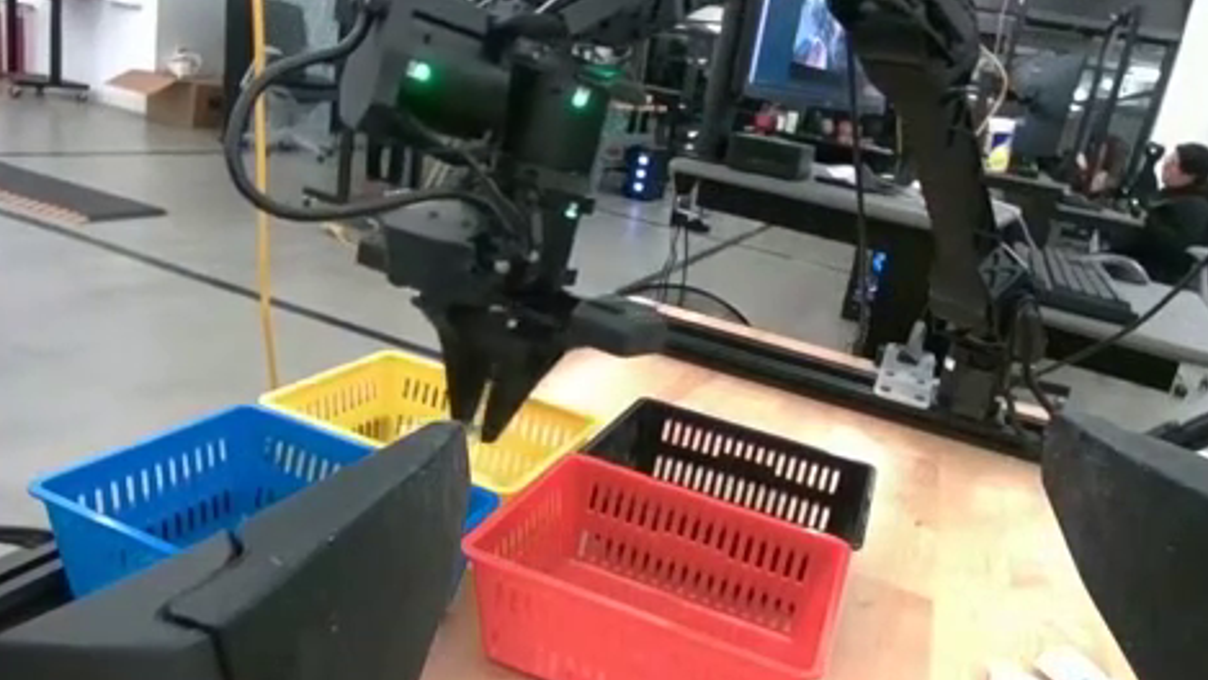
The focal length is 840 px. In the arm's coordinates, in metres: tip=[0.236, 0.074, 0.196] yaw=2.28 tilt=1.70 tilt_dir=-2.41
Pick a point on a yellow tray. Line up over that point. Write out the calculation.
Yellow tray: at (372, 397)
Spot straight below the gripper: below the picture
Gap right in the picture ≈ -0.170 m
Gap up in the picture ≈ 0.381 m
Picture right, in the arm's axes = (cos(yaw), sin(yaw)) = (cos(2.28), sin(2.28)) = (-0.651, 0.759)
Picture up, in the arm's axes = (-sin(yaw), cos(yaw)) = (-0.759, -0.651)
Move = gap right × picture right + gap up × picture up = -0.170 × (-0.651, 0.759) + 0.381 × (-0.759, -0.651) = (-0.179, -0.377) m
Target = tip + move = (0.236, 0.074) + (-0.179, -0.377) = (0.057, -0.303) m
Distance to move = √((-0.179)² + (-0.377)²) = 0.417 m
Lined up to begin with (within 0.02 m)? 0.417 ≥ 0.02, so no
